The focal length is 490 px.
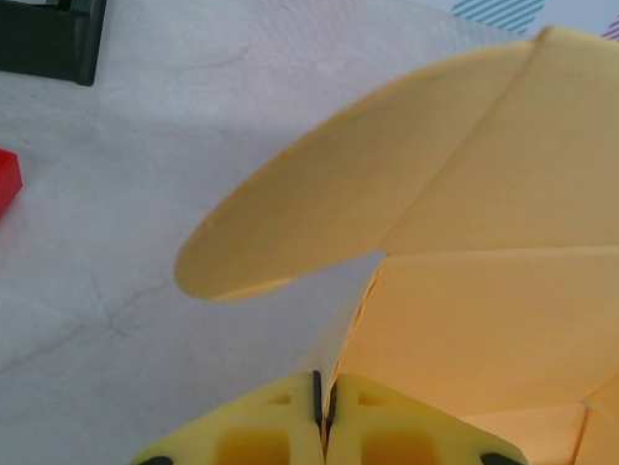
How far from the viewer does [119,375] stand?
176mm

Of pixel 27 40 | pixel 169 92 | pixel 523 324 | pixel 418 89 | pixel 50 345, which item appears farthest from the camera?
pixel 169 92

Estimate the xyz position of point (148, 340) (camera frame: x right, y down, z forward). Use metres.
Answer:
(-0.061, 0.041, 0.186)

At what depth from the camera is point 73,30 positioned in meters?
0.22

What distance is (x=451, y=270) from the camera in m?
0.10

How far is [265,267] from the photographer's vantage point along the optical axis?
8.0 centimetres

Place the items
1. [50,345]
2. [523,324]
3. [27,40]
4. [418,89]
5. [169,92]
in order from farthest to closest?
[169,92]
[27,40]
[50,345]
[523,324]
[418,89]

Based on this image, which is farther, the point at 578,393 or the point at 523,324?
the point at 578,393

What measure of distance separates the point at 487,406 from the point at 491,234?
3.82 inches

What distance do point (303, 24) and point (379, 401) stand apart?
324 mm

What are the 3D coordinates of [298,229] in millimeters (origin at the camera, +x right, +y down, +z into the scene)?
(-2, -1, 75)

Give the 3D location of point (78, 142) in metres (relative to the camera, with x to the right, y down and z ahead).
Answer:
(-0.108, -0.042, 0.227)

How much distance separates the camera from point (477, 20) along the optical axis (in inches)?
17.67

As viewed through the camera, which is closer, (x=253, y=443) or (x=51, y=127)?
(x=253, y=443)

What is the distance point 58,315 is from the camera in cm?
18.1

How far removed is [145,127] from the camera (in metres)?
0.24

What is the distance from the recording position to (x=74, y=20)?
0.22 metres

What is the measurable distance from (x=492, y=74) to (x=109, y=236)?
18.0cm

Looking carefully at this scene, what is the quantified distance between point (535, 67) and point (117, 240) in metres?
0.18

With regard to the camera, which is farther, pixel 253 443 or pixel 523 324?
pixel 523 324

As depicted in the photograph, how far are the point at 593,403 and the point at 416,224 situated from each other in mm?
143

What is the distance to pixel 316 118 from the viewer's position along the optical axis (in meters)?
0.29

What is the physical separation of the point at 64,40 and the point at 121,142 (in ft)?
0.17
